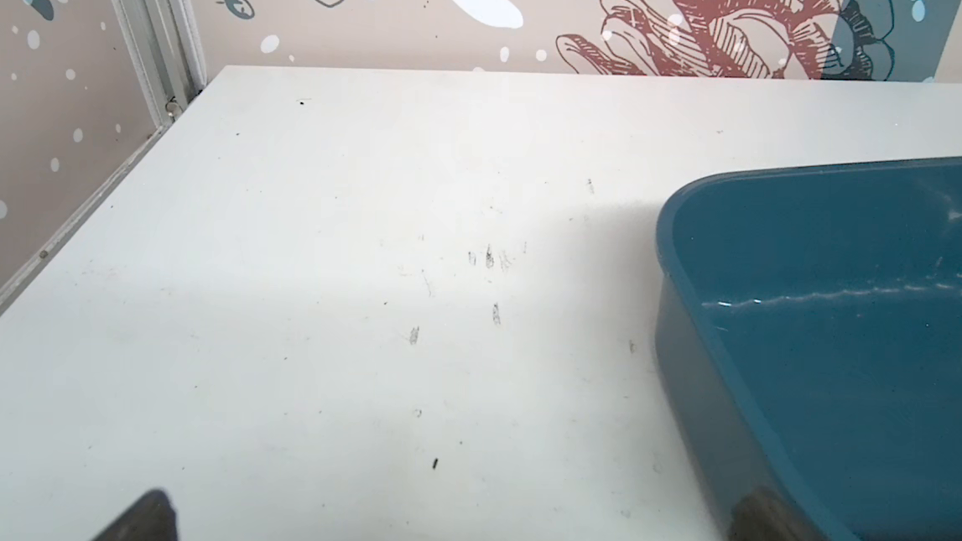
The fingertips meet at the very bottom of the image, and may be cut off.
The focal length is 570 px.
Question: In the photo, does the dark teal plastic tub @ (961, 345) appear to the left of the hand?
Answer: no

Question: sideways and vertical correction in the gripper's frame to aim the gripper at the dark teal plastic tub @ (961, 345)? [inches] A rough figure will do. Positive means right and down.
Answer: 9, 3

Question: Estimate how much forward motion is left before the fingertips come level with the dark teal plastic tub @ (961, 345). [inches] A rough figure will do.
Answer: 5

